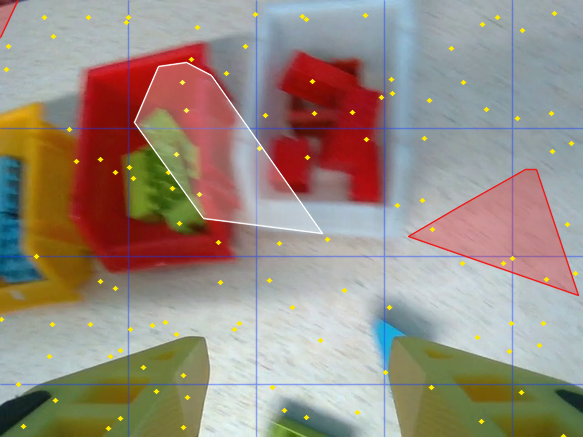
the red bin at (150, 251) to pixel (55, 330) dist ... 149 millimetres
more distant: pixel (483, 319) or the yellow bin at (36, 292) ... the yellow bin at (36, 292)
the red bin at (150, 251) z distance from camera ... 299 millimetres
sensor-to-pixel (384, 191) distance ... 273 millimetres
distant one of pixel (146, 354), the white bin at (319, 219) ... the white bin at (319, 219)
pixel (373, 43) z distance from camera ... 303 millimetres
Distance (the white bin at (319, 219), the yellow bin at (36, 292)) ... 262 millimetres
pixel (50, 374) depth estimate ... 337 millimetres
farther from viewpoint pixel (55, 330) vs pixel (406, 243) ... pixel (55, 330)
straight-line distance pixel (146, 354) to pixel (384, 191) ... 226 millimetres
